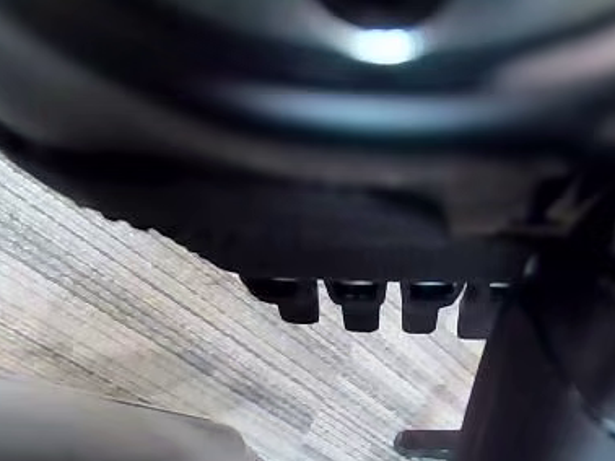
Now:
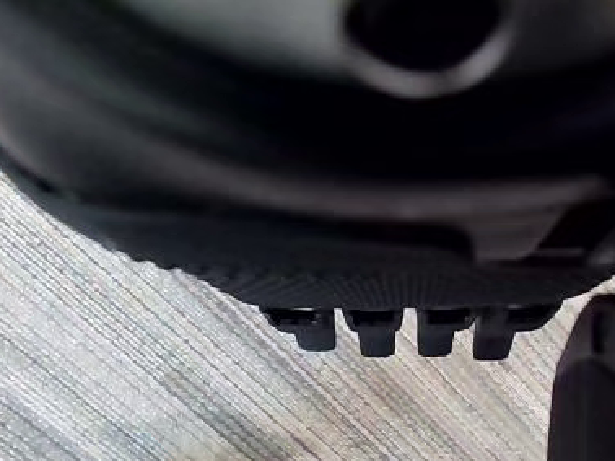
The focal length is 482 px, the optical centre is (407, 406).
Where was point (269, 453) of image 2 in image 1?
[114, 297]
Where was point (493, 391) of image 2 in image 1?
hidden
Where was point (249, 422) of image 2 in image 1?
[82, 263]
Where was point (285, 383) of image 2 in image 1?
hidden
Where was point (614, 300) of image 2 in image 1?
on the gripper
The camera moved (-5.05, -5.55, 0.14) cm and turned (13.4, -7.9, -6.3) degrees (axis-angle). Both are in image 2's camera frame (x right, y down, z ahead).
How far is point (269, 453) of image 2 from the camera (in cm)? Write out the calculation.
In image 1: (114, 297)
Lens distortion: small
With the camera's turn undone = (114, 297) rotated by (-13.4, 7.9, 6.3) degrees = (212, 390)
Shift in y = 390 - 453 = -63 px
Pixels from centre = 390 - 406 = -16 px
Depth = (focal length * move down - pixels from centre * move ahead) / shift = (482 * (-5.55) - (-16) * 0.14) / (-63) = (-2675.1 - (-2.24)) / (-63) = -2672.86 / (-63) = 42.4 cm
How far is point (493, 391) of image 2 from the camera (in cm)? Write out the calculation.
In image 1: hidden, so can't triangulate
Estimated depth ≈ 52.9 cm
